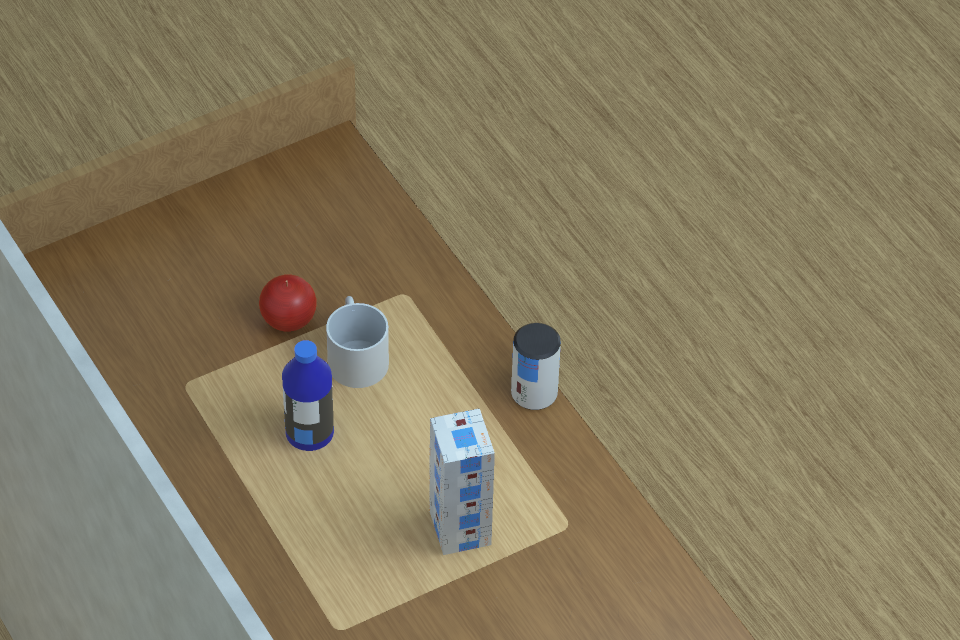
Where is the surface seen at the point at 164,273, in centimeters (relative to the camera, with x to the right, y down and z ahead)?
(-46.4, -6.8, 404.3)

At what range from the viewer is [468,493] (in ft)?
11.924

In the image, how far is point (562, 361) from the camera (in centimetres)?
482.3

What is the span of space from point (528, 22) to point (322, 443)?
1734 millimetres

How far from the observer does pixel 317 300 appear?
13.173 ft

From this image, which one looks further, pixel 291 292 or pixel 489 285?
pixel 489 285

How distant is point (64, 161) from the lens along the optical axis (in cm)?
510.8

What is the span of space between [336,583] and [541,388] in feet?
1.347

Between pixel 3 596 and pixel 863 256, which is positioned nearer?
pixel 3 596

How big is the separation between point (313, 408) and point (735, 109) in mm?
1704

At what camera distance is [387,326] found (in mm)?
3876

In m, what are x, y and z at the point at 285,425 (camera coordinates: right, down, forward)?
(-0.271, 0.147, 3.833)

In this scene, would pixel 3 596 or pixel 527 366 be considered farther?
pixel 3 596

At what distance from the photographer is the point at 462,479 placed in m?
3.607

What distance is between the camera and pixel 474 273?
494.9cm

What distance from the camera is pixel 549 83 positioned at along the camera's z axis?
17.254 ft

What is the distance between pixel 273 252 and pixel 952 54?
1800mm
